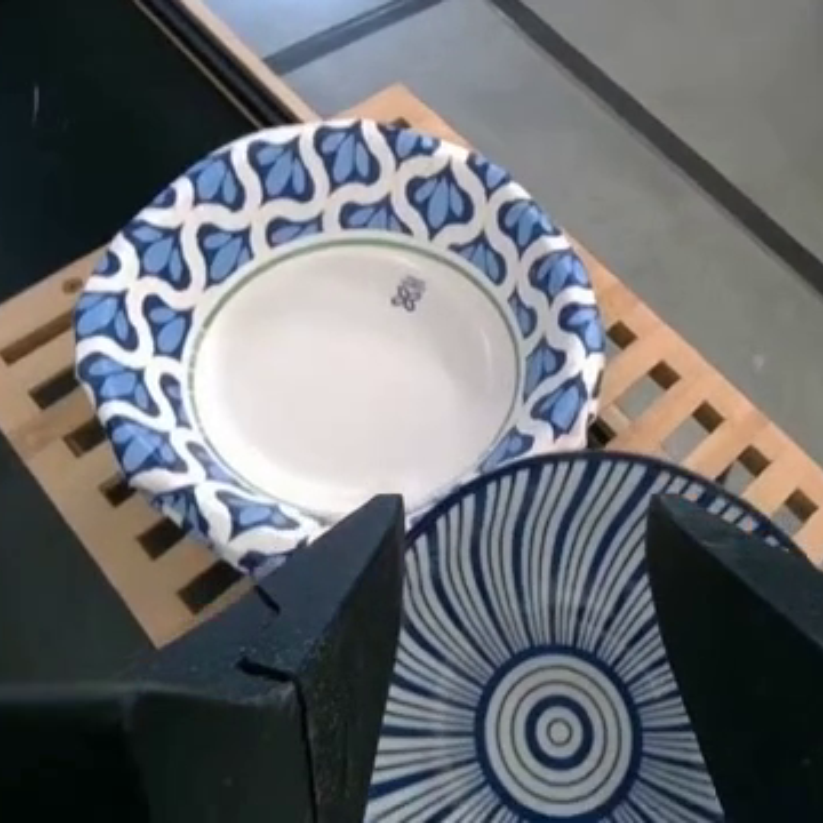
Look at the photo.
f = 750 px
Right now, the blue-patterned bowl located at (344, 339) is 22.7 centimeters from the gripper tips.
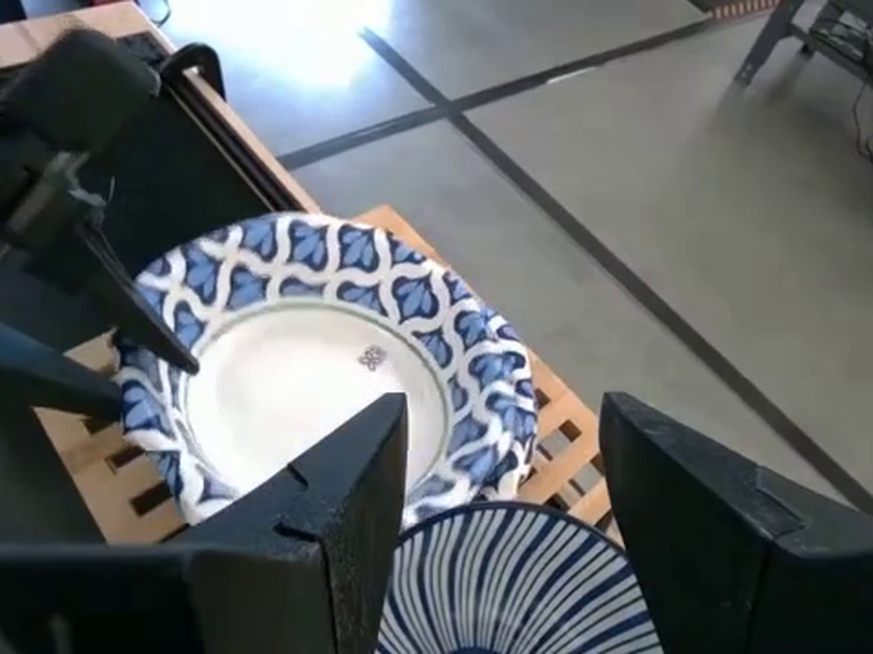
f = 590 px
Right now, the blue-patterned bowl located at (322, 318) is 25.4 centimeters from the gripper tips.
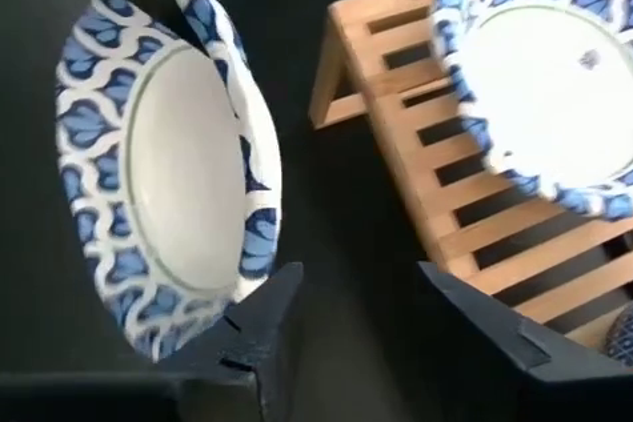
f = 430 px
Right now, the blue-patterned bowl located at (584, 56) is 27.1 centimeters from the gripper tips.
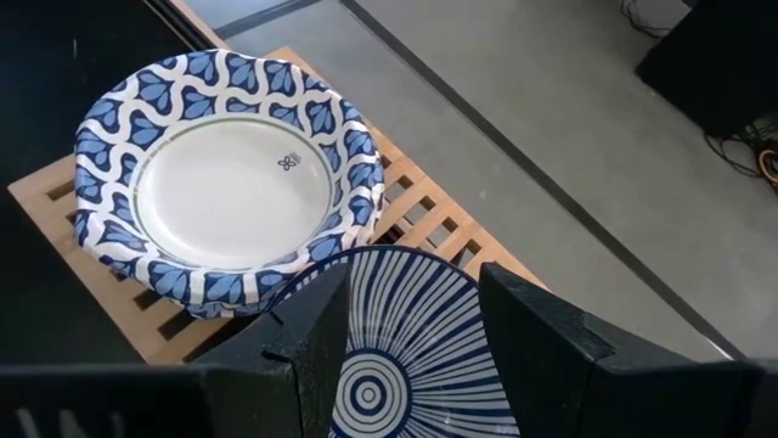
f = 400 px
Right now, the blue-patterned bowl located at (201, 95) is 25.6 centimeters from the gripper tips.
